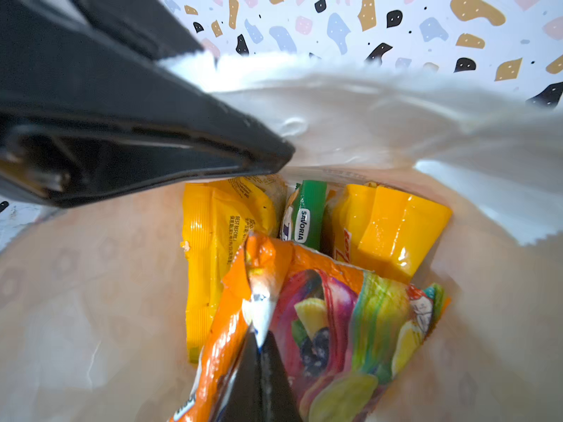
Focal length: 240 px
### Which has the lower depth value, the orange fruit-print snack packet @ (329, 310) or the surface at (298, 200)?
The orange fruit-print snack packet @ (329, 310) is closer to the camera.

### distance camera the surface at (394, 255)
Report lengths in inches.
Depth: 6 inches.

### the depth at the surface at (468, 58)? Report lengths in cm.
About 36 centimetres.

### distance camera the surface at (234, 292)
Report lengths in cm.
Approximately 9 centimetres.

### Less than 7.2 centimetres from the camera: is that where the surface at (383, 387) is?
nope

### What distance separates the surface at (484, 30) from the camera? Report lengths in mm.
The surface at (484, 30) sits about 333 millimetres away.

